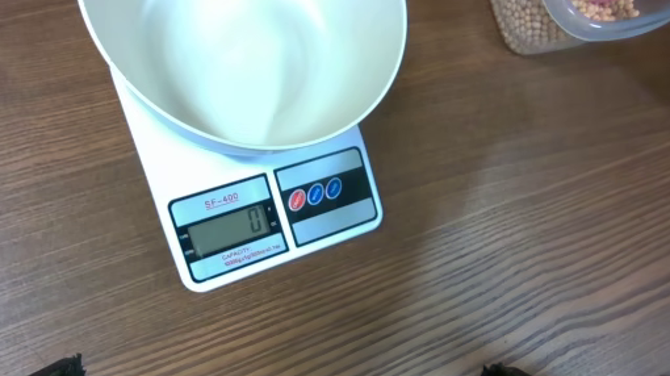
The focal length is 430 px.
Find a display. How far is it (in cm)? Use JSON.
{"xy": [234, 228], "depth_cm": 28.2}
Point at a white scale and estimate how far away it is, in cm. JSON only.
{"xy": [255, 211], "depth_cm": 28.6}
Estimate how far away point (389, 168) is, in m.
0.340
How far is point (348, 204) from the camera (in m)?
0.308
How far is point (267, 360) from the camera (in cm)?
29.7
